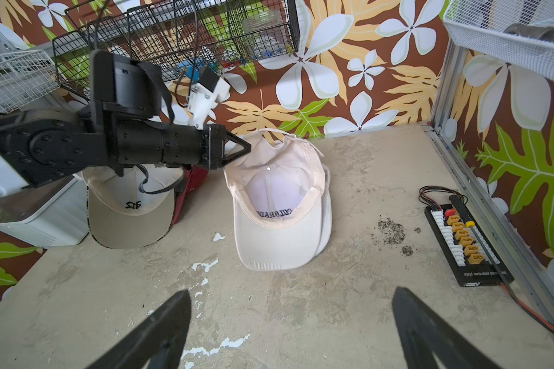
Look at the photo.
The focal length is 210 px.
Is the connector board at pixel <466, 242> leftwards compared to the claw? No.
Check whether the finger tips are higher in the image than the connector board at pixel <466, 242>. No.
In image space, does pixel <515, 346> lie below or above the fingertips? In the frame, pixel <515, 346> is below the fingertips.
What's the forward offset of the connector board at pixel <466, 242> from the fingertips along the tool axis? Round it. Looking down the gripper's axis, the fingertips are behind the connector board at pixel <466, 242> by 0.21 meters.
